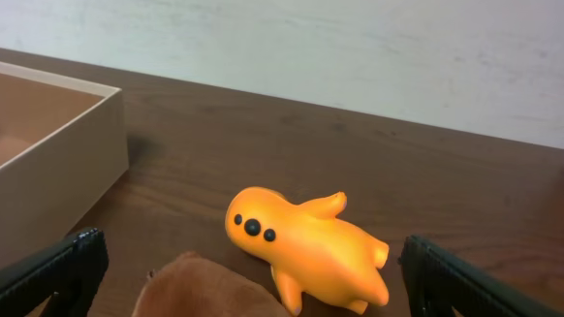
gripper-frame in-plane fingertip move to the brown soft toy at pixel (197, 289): Left: 0.034 m and down: 0.092 m.
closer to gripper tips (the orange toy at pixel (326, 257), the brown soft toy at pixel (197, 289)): The brown soft toy.
